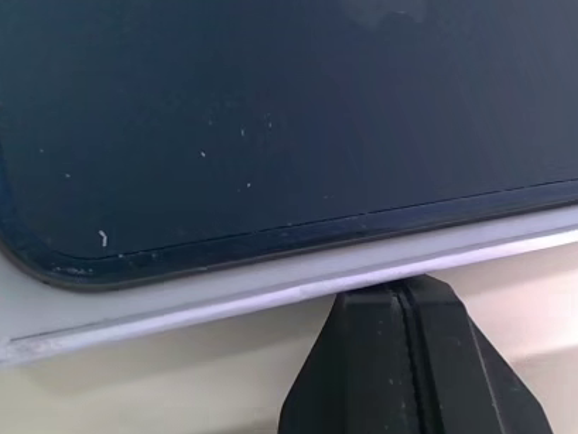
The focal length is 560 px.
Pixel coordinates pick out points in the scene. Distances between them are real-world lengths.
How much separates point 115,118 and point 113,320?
0.028 meters

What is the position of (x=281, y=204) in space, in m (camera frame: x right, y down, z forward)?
(-0.001, -0.002, 0.081)

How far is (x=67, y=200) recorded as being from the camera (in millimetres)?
75

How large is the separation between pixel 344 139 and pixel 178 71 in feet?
0.082

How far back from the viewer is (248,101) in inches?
3.20

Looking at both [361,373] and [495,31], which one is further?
[495,31]

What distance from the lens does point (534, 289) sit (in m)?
0.130

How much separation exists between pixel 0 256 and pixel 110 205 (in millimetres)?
16

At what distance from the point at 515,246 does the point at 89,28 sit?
0.073 m

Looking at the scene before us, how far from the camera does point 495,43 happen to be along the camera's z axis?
0.299ft

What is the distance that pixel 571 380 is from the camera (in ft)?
0.436

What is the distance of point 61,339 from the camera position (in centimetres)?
7.8

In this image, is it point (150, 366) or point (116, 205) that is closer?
point (116, 205)

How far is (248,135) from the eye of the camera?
0.081 metres

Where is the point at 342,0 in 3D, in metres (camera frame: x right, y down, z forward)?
(0.008, -0.033, 0.085)

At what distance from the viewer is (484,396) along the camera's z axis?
6.1 cm

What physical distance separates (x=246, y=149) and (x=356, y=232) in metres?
0.020

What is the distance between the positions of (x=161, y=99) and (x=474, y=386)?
55 millimetres

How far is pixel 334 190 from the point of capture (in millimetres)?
83

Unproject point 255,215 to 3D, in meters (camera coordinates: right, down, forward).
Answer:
(-0.005, 0.000, 0.080)
